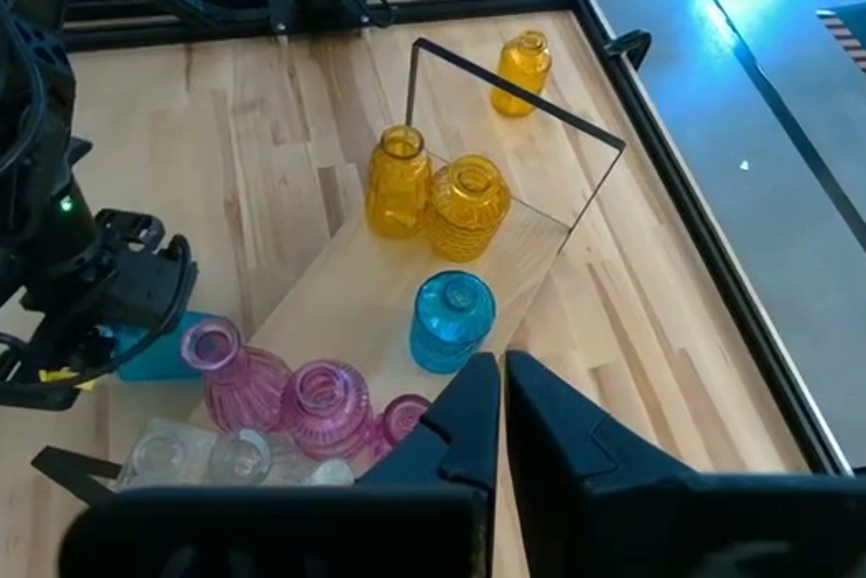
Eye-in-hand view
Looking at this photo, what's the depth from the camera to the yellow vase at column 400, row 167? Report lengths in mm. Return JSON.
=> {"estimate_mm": 450}
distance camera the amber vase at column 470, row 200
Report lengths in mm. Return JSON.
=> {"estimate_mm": 447}
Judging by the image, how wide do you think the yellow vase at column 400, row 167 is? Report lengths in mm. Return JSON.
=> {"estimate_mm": 52}
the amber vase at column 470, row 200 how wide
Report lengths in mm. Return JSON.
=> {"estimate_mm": 67}
